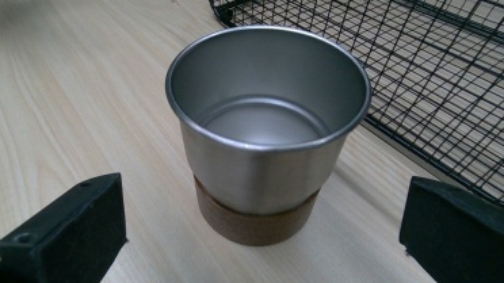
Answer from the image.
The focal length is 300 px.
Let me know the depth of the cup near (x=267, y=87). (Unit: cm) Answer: 16
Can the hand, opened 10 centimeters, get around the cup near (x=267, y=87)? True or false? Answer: true
